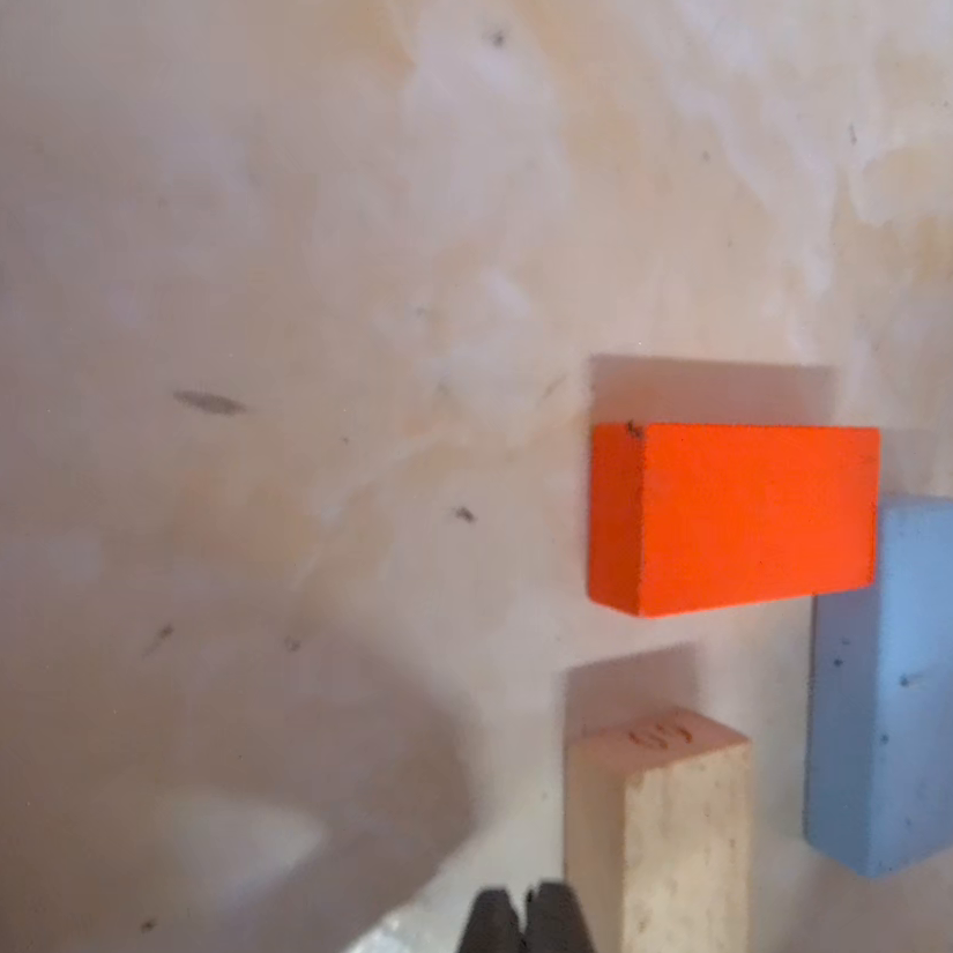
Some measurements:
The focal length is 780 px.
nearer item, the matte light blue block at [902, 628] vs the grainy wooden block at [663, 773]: the grainy wooden block
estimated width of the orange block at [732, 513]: 24 mm
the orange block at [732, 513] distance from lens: 110 mm
